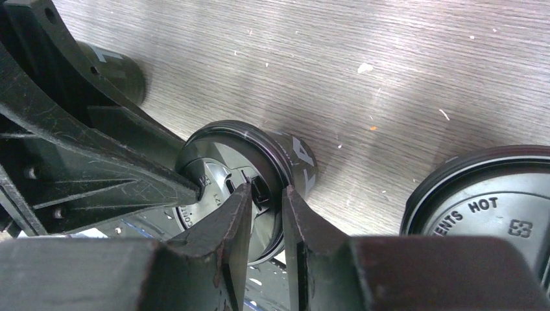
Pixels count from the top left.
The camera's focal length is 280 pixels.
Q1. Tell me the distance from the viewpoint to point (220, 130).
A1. Looking through the camera, point (220, 130) is about 0.162 m away.

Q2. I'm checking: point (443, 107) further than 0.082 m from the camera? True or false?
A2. true

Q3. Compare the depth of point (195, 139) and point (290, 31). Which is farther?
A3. Given point (195, 139) and point (290, 31), the farther one from the lens is point (290, 31).

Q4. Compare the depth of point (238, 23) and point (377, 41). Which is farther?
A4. Of point (238, 23) and point (377, 41), the camera is farther from point (238, 23).

